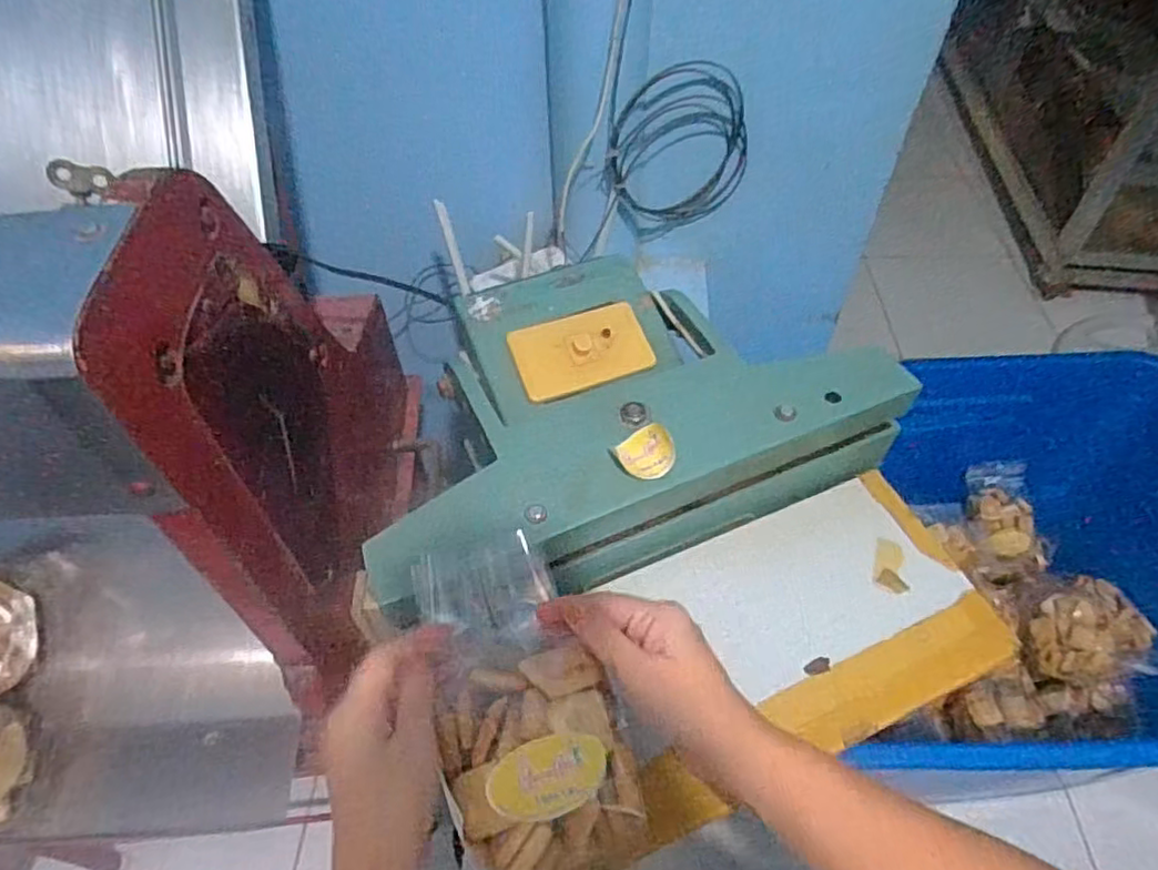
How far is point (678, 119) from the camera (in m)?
0.85
